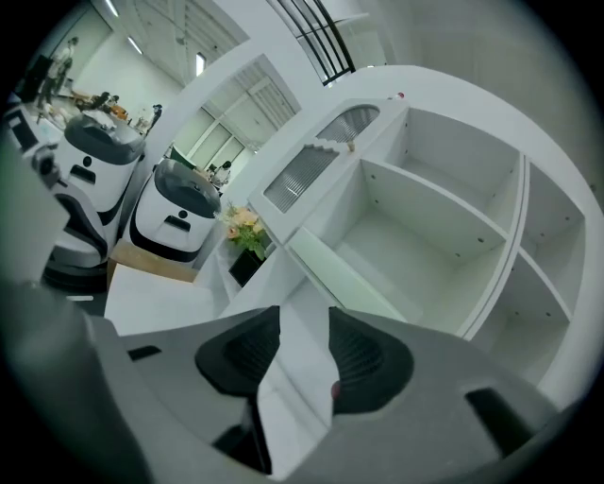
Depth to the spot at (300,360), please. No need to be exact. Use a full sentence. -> The z-distance from the camera to the spot at (300,360) is 46 centimetres.
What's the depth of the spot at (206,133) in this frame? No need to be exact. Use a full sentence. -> From the look of it, the spot at (206,133) is 446 centimetres from the camera.
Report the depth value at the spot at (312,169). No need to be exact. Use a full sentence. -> Along the camera's viewing axis, the spot at (312,169) is 41 centimetres out.
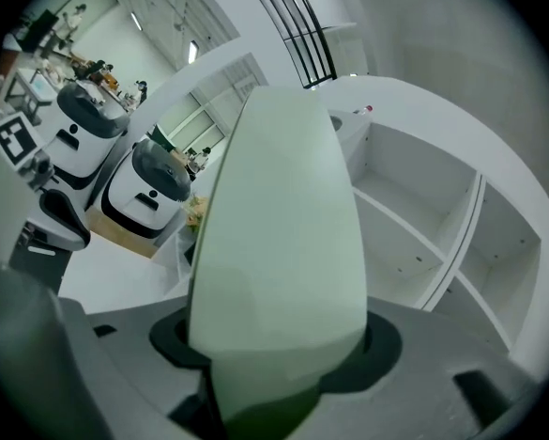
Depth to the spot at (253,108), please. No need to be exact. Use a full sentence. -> The z-distance from the camera to the spot at (253,108) is 9 centimetres.
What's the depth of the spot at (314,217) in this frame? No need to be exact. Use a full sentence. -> From the look of it, the spot at (314,217) is 6 centimetres from the camera.
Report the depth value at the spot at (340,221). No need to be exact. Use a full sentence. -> Along the camera's viewing axis, the spot at (340,221) is 6 centimetres out.
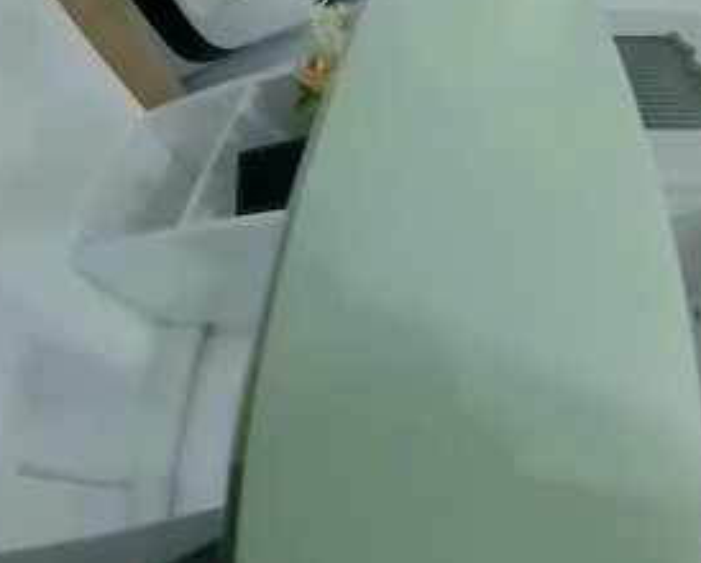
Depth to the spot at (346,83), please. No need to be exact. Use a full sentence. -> The z-distance from the camera to the spot at (346,83) is 8 centimetres.
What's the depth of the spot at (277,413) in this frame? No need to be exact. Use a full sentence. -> From the look of it, the spot at (277,413) is 5 centimetres from the camera.
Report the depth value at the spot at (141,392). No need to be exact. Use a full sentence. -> Along the camera's viewing axis, the spot at (141,392) is 64 centimetres out.
